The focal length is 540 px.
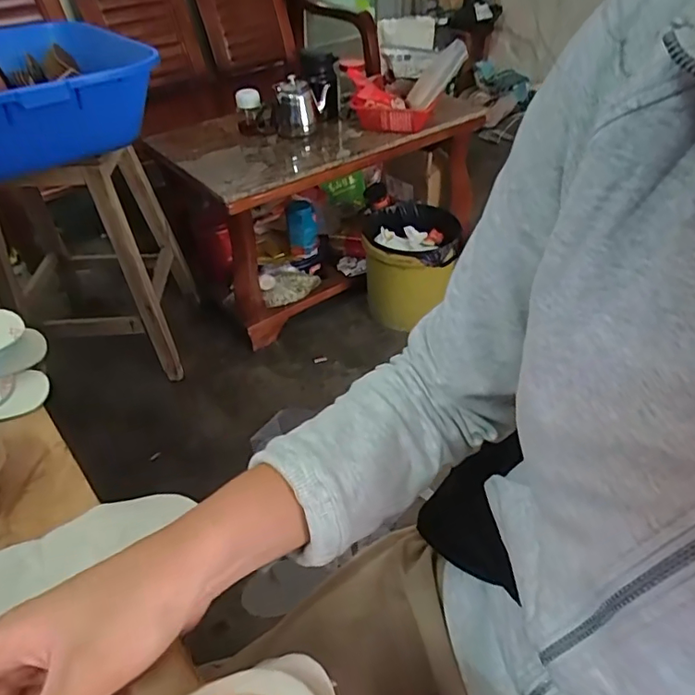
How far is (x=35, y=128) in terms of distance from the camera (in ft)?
3.023

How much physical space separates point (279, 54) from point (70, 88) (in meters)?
1.572

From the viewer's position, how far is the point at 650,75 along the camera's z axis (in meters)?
0.203

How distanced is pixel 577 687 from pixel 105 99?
3.464ft

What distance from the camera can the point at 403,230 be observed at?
1.448 metres

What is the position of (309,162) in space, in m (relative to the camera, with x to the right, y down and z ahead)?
(-0.093, -0.449, 1.300)

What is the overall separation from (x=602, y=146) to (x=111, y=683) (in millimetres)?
299

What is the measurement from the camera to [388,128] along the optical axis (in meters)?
1.341

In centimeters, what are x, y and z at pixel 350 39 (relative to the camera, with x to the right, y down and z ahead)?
(1.4, -129.8, 226.0)

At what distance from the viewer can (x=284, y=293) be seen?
1.419m

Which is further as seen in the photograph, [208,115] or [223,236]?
[208,115]

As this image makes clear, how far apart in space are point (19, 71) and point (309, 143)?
76.1 cm

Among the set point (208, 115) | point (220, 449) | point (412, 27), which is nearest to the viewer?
point (220, 449)

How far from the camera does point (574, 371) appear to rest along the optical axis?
0.837 ft

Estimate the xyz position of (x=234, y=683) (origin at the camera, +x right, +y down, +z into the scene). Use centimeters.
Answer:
(-5.0, 14.9, 23.8)

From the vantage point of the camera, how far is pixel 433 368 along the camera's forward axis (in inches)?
14.44

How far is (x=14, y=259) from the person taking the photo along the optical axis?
66.23 inches

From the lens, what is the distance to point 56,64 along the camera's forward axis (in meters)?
1.389

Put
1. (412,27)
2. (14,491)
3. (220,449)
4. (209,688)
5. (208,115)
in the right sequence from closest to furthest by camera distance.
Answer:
(209,688)
(14,491)
(220,449)
(412,27)
(208,115)

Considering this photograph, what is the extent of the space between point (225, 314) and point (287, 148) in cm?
49.5

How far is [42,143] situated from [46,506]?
841 mm

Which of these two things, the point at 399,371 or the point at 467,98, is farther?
the point at 467,98
